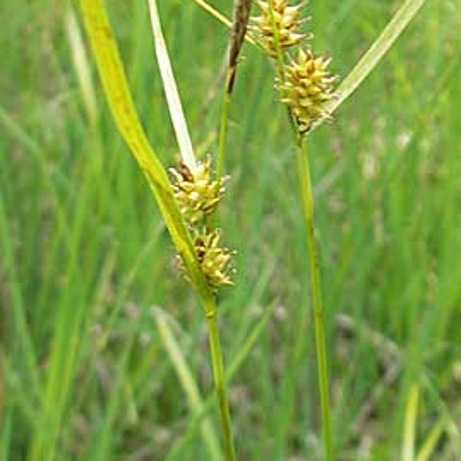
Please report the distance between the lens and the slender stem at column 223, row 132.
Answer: 9.2 inches.
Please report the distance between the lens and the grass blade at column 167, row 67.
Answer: 9.9 inches.
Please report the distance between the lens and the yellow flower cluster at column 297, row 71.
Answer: 9.2 inches.
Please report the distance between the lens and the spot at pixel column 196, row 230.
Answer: 9.4 inches.
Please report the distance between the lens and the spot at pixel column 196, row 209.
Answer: 9.3 inches.
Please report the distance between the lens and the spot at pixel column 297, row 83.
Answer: 9.2 inches.
